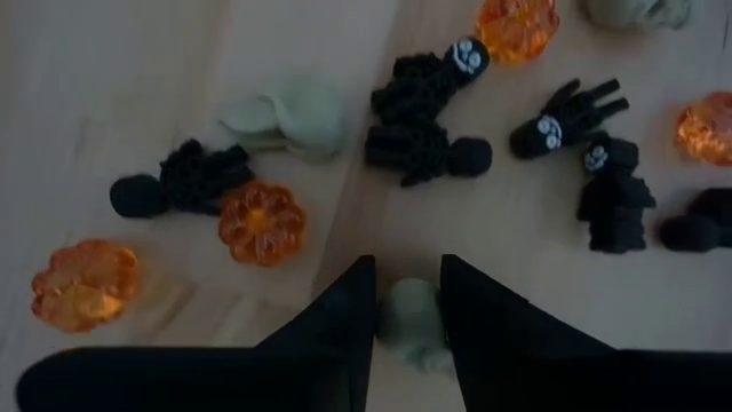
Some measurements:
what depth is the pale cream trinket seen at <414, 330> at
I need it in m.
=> 0.092 meters
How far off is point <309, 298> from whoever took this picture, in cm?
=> 10.7 centimeters
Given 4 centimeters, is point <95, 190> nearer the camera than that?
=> no
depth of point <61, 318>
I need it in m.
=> 0.090 meters
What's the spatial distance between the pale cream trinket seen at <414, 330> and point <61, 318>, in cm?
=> 8.6 centimeters
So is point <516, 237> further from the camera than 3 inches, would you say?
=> yes
